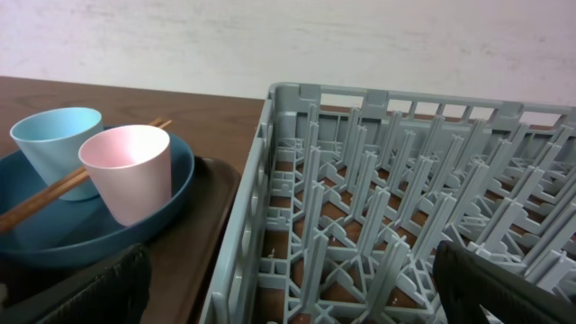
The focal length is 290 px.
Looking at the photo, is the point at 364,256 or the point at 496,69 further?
the point at 496,69

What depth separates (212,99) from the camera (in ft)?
1.939

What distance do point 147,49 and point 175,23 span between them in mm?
83

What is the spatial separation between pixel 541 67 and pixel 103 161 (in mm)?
713

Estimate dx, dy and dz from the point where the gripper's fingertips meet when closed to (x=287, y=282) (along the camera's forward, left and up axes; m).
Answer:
(0.149, -0.002, -0.067)

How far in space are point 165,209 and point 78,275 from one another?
0.207m

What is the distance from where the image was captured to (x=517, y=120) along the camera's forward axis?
39.4 cm

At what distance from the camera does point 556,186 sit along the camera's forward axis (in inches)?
15.02

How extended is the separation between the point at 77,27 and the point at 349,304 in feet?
2.193

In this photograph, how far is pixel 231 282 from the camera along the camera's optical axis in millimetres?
154

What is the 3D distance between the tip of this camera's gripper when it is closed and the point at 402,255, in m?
0.124

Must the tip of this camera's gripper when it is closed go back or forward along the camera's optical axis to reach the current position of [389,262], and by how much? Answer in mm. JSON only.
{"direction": "forward", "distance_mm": 101}

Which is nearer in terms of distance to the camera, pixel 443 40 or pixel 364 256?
pixel 364 256

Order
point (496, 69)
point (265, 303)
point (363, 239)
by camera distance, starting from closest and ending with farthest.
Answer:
1. point (265, 303)
2. point (363, 239)
3. point (496, 69)

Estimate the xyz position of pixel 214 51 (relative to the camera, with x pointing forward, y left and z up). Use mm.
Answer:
(562, 136, 210)

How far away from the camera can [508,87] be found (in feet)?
1.819

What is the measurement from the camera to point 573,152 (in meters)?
0.401

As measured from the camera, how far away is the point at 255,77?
0.584 meters

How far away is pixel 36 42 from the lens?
0.580 m

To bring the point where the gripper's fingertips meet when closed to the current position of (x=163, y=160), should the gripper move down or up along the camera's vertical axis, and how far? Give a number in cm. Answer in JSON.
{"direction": "up", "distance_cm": 3.5}

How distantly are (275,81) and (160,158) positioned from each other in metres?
0.372

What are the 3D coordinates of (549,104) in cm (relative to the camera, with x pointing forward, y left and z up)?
(40.1, -36.7, 7.7)

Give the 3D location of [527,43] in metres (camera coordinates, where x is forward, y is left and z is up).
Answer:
(0.510, -0.428, 0.206)

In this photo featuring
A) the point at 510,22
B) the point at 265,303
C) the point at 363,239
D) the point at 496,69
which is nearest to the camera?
the point at 265,303

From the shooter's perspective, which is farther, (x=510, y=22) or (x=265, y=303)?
(x=510, y=22)

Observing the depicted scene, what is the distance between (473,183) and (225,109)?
1.389 ft

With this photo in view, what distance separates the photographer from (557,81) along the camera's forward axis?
0.541 metres
